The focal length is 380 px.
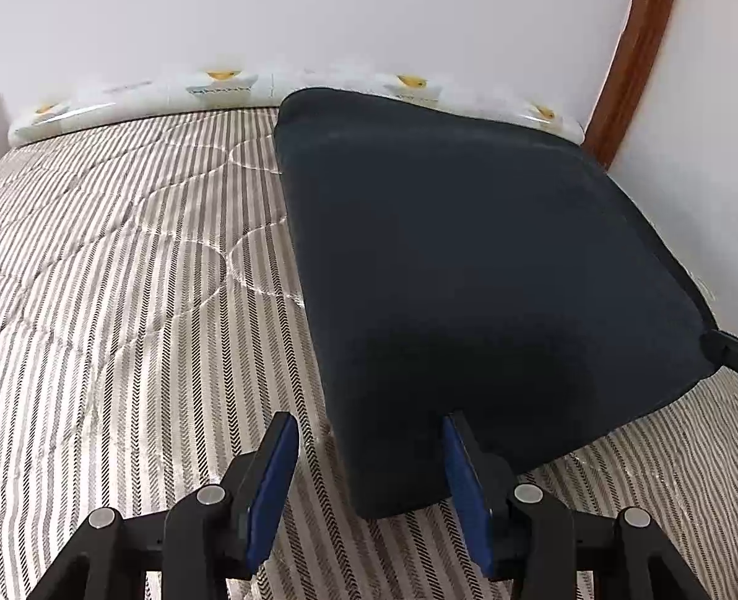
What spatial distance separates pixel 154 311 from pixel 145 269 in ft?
0.123

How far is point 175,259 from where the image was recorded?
205 millimetres

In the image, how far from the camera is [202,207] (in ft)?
0.802

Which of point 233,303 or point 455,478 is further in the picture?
point 233,303

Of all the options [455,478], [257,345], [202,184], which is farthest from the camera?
[202,184]

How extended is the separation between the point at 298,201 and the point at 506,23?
45.4 cm

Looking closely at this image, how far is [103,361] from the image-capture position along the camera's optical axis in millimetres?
150

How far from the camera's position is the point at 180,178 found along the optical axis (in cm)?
26.8

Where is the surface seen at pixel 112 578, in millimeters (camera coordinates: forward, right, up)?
(44, -49, -52)

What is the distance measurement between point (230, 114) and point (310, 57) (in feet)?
0.401

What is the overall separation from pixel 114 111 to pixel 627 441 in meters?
0.551

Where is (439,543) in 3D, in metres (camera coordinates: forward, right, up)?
(0.121, 0.027, -0.093)

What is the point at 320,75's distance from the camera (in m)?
0.401

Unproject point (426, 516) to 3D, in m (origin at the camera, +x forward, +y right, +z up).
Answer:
(0.129, 0.022, -0.084)

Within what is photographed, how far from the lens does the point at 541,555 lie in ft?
0.173

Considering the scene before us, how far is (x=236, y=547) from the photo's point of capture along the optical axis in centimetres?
6.2

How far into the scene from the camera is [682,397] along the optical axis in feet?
0.632

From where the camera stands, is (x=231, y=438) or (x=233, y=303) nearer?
(x=231, y=438)

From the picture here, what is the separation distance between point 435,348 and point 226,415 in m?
0.092

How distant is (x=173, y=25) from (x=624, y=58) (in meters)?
0.698

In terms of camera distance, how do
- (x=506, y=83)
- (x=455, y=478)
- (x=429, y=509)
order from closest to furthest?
(x=455, y=478) < (x=429, y=509) < (x=506, y=83)

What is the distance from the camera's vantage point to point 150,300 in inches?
7.14

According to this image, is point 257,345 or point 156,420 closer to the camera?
point 156,420
